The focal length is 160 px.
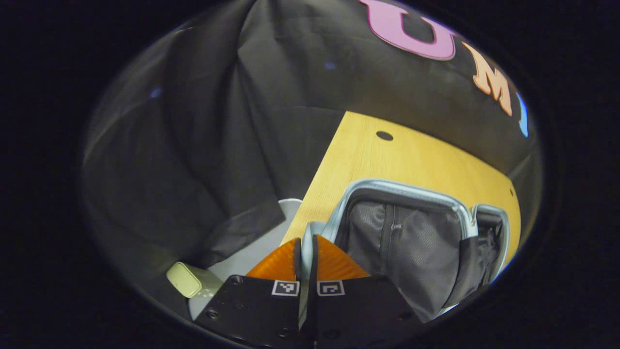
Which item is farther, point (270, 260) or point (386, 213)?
point (386, 213)

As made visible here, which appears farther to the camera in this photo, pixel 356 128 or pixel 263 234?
pixel 263 234

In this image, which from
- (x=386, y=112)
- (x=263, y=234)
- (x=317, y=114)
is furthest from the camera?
(x=263, y=234)

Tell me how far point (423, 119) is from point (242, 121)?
2.089 feet

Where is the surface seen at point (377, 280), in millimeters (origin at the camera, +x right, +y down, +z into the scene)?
(37, 64, 61)

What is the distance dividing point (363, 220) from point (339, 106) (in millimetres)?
460

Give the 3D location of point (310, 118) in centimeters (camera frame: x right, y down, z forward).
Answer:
(0.3, -24.9, 54.2)

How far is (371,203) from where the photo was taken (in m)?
0.204

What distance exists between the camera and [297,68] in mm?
395

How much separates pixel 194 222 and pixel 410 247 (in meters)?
0.647

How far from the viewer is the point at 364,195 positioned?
0.648 ft

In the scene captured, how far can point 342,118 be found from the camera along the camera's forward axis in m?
0.519

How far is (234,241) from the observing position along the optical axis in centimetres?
62.7

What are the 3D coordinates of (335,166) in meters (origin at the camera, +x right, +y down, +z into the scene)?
(0.053, -0.026, 0.315)

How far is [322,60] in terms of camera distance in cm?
35.7

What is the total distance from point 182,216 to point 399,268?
61.2 centimetres

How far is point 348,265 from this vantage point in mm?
86

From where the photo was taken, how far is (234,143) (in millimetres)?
491

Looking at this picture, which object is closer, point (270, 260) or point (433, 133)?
point (270, 260)

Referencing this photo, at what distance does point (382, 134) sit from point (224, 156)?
53.1cm

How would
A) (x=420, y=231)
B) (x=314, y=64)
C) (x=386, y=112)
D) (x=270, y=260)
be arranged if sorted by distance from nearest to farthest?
(x=270, y=260)
(x=420, y=231)
(x=314, y=64)
(x=386, y=112)

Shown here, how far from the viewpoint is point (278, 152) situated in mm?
662

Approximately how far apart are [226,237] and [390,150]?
0.755 m
